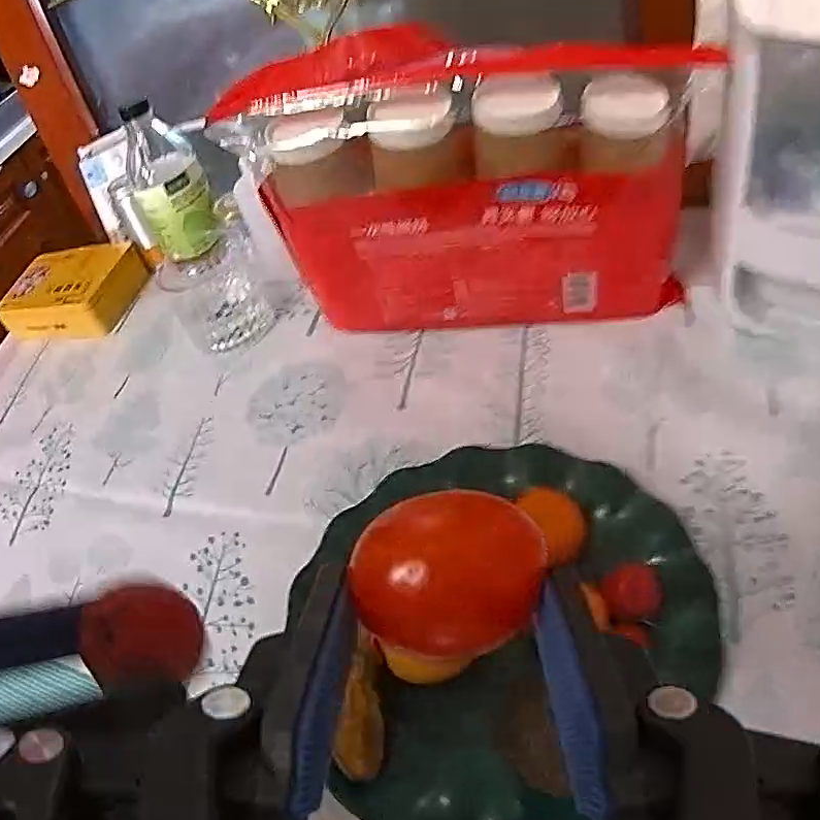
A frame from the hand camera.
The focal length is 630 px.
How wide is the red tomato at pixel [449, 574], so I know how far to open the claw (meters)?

0.038

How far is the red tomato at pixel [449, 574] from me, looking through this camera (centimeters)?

10.5

